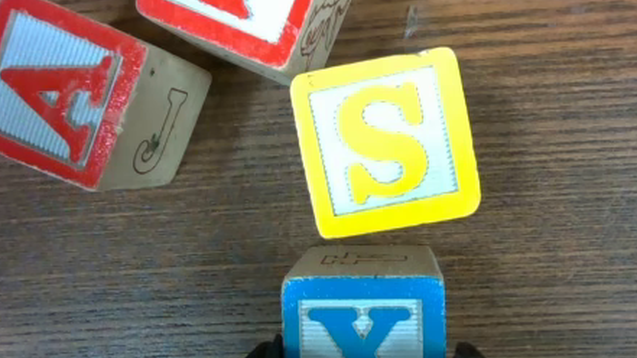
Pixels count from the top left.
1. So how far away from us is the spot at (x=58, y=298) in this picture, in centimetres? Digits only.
12.7
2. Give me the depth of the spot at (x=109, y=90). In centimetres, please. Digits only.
8.9
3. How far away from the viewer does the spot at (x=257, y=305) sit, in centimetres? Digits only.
11.8
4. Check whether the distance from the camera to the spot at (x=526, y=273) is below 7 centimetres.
no
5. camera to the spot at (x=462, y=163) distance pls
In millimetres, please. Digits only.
79
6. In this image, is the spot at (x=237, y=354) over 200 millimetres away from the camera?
no
